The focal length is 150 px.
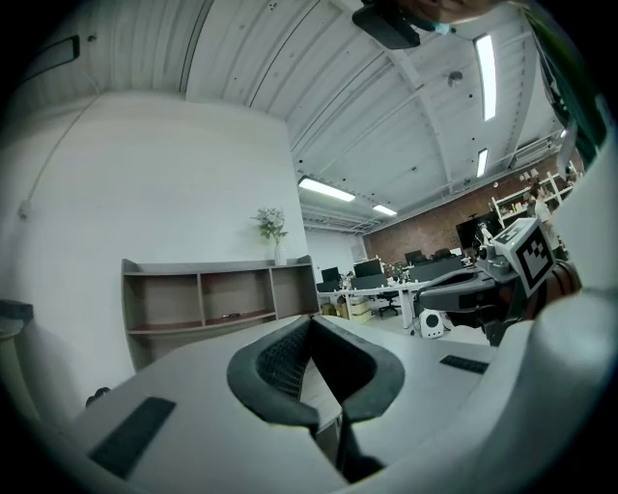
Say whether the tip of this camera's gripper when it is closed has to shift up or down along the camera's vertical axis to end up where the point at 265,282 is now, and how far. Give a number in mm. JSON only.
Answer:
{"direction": "down", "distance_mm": 150}

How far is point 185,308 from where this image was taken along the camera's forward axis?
1.827 feet

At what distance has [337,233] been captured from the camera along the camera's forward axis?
20.579ft

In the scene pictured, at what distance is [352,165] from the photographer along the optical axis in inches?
108.63

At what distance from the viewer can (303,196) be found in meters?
3.585

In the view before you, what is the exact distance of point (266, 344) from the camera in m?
0.066

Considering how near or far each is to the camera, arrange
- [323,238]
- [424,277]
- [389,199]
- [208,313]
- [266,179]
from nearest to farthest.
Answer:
[208,313] → [266,179] → [424,277] → [389,199] → [323,238]

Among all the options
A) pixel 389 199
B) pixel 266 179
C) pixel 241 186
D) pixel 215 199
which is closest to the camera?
pixel 215 199

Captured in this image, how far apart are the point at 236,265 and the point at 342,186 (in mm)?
3386

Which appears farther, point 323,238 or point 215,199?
point 323,238

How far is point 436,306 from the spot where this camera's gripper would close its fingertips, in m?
0.167

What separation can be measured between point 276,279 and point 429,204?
22.467 ft

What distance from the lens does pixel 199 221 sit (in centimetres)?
70.6

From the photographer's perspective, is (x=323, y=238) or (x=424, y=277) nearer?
(x=424, y=277)

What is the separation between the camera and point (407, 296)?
2746 millimetres

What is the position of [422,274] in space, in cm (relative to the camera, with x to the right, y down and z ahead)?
(203.4, 51.9, 226.5)

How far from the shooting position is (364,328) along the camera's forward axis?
0.273 ft

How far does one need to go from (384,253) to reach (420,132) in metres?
5.353

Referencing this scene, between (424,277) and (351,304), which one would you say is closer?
(424,277)

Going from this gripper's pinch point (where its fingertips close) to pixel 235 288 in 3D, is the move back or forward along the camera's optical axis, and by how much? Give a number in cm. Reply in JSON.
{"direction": "forward", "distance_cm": 62.2}

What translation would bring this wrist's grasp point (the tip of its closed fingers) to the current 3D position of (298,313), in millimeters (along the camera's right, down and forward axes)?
(-87, 386, 793)

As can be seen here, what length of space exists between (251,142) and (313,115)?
3.580 ft

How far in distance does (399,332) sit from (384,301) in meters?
2.227

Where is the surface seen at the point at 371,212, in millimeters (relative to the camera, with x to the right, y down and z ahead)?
(2382, -1325, 5450)

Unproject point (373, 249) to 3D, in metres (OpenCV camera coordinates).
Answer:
(2.931, 0.153, 6.562)

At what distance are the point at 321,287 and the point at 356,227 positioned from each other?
323.5 cm

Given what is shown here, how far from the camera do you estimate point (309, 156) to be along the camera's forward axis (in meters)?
2.338
